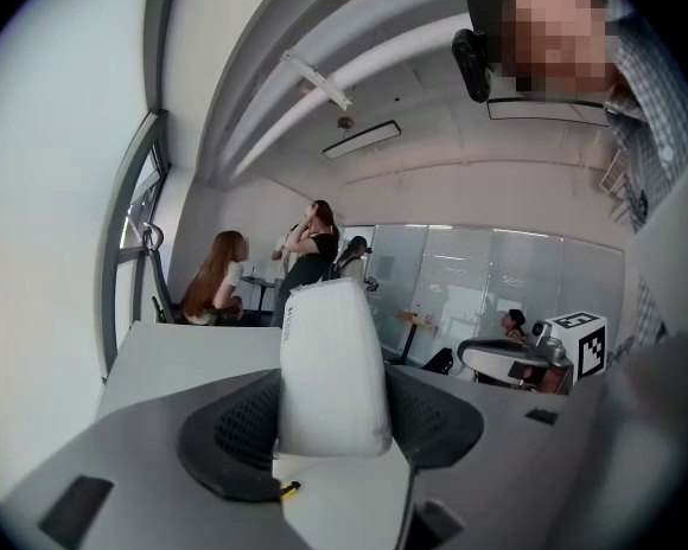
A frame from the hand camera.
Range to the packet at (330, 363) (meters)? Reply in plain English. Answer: The depth is 0.08m.
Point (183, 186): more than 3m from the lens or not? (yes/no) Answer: No.
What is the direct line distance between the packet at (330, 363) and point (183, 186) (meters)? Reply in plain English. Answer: Around 2.21m.
